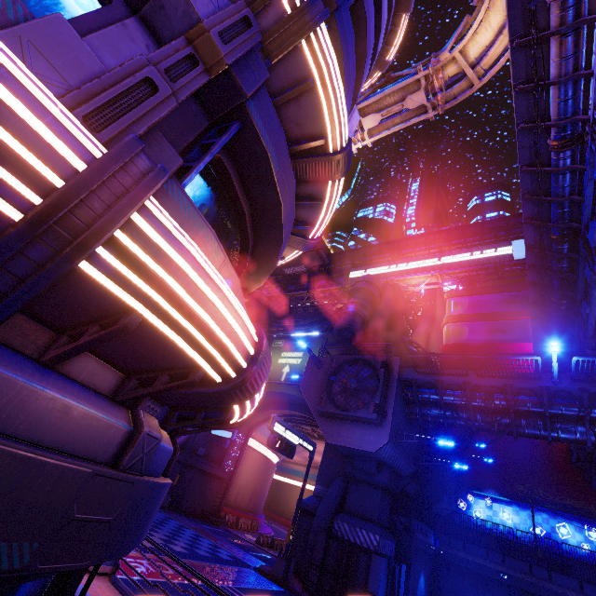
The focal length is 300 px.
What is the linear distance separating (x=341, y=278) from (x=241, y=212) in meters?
54.9

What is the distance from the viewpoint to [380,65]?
15.4 m

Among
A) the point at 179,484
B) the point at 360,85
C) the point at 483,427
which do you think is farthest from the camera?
the point at 179,484

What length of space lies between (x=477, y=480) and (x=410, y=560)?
15862 millimetres

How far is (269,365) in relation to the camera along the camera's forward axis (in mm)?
3629

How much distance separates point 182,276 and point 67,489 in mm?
1734

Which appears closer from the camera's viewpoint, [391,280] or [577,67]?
[577,67]

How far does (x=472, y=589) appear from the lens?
2089 centimetres

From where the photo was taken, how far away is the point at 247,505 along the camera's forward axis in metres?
35.6

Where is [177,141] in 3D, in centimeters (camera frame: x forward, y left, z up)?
(342, 138, 180)

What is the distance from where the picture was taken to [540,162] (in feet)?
43.5

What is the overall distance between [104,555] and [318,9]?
715cm

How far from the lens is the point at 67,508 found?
7.09 feet

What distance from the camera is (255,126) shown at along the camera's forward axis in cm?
400

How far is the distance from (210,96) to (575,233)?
18013mm

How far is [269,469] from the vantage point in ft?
134

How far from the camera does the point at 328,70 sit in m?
4.80

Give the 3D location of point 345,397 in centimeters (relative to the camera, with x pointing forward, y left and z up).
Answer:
(1927, -304, -641)

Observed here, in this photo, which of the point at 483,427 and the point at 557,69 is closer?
the point at 557,69

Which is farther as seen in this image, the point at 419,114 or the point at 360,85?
the point at 419,114

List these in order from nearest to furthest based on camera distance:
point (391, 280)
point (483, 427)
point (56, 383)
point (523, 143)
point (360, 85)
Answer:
point (56, 383)
point (360, 85)
point (523, 143)
point (483, 427)
point (391, 280)

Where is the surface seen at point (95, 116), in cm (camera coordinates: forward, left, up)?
(212, 144, 129)

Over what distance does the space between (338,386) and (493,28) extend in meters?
21.1
